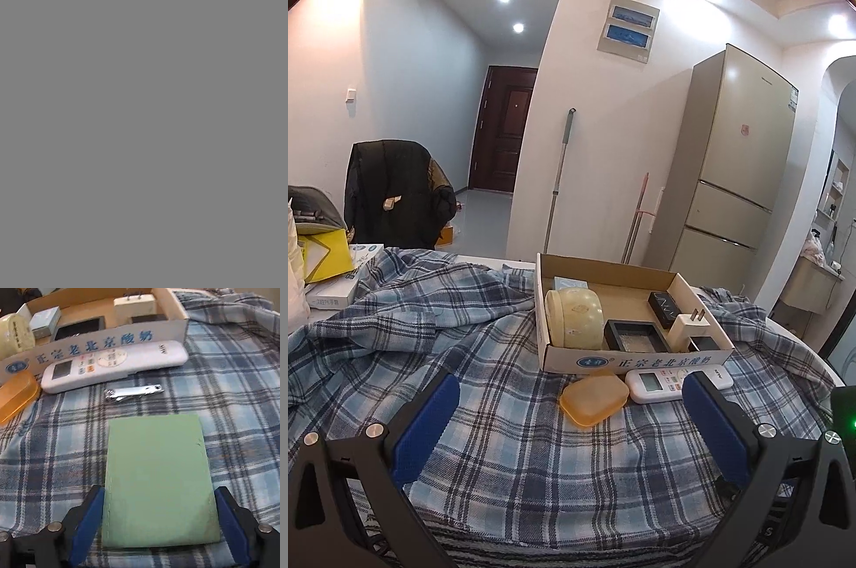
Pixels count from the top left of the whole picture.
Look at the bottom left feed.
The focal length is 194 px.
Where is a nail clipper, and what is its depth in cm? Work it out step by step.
Location: (135, 393)
Edge pixels: (105, 396), (163, 389)
Size in pixels = √((163 - 105)² + (396 - 389)²) = 58 px
Physical size ≈ 5.1 cm
Distance = focal length × physical size / size in pixels = 194 × 5.1 / 58 = 17.1 cm
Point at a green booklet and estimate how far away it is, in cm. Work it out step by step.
Location: (157, 474)
Edge pixels: (104, 484), (211, 478)
Size in pixels = √((211 - 104)² + (484 - 478)²) = 107 px
Physical size ≈ 6.9 cm
Distance = focal length × physical size / size in pixels = 194 × 6.9 / 107 = 12.5 cm
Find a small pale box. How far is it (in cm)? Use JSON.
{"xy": [45, 321], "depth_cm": 20.8}
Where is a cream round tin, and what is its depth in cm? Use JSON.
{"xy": [7, 337], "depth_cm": 13.5}
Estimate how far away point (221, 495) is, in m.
0.103
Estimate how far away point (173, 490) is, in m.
0.116
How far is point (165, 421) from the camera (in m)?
0.145
